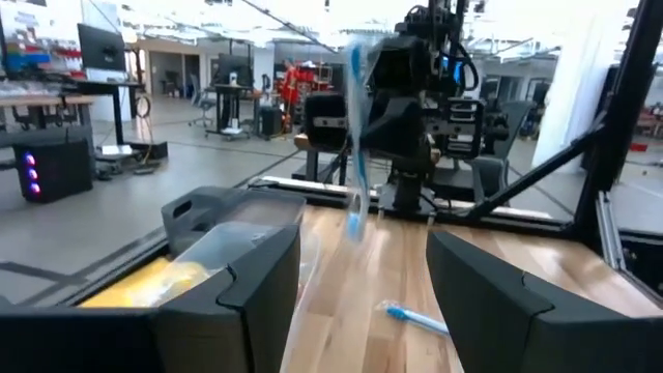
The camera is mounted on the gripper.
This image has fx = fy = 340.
100 mm forward along the gripper axis — would that still leave it short of the single blue toothbrush near (415, 317)?
Answer:
Yes
In the gripper's own coordinates, how far up or down is the single blue toothbrush near (415, 317) from its approach axis? Give it in millimeters.
Answer:
Down by 228 mm
Is the single blue toothbrush near (415, 317) to your left, gripper-wise?
Answer:
No
